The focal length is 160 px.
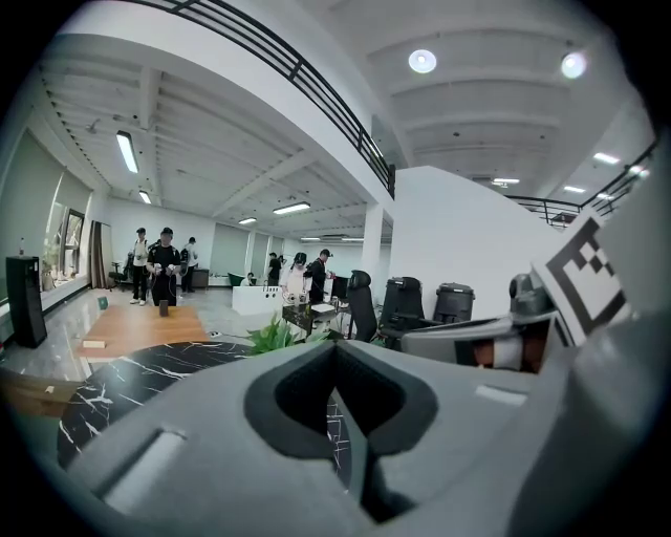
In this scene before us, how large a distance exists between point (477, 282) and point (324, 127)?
3.807 meters

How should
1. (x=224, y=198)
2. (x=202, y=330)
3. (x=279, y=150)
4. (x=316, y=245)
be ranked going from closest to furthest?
1. (x=202, y=330)
2. (x=279, y=150)
3. (x=224, y=198)
4. (x=316, y=245)

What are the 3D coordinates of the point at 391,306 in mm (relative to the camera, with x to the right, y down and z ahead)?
(983, 720, 2595)

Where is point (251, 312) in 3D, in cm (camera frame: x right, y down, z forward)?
(-214.4, 120.9, 371.5)

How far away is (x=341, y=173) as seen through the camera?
1.955m

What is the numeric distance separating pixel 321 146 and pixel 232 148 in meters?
1.389

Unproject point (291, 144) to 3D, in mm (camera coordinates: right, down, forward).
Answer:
(-541, -1542, 1695)

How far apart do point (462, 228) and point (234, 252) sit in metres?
6.778

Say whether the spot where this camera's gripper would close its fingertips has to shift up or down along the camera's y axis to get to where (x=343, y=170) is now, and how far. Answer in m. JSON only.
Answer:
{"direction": "up", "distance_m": 1.281}

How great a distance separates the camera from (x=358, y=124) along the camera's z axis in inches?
85.98

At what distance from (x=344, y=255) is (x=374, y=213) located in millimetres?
3114

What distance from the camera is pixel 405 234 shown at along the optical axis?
3.405 meters

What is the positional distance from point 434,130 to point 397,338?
5627mm

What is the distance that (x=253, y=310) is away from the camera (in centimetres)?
375.5

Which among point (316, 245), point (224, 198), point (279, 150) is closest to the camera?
point (279, 150)

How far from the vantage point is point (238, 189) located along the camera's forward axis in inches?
121.50

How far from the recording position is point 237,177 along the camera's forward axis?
8.433 feet

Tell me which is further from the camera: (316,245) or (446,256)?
(316,245)

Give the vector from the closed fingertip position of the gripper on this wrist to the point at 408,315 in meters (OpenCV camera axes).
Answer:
(0.754, 0.465, 1.399)

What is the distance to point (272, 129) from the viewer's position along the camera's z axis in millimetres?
1422

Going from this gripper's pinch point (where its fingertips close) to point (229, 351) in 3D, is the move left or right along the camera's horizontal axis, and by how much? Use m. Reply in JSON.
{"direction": "left", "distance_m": 0.459}

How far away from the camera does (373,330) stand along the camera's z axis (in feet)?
4.801

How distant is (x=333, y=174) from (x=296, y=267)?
160.5cm

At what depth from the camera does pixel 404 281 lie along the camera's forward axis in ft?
5.999

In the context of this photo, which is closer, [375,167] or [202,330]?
[202,330]

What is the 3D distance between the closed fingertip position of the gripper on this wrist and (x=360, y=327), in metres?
1.333

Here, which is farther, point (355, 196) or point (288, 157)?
point (355, 196)
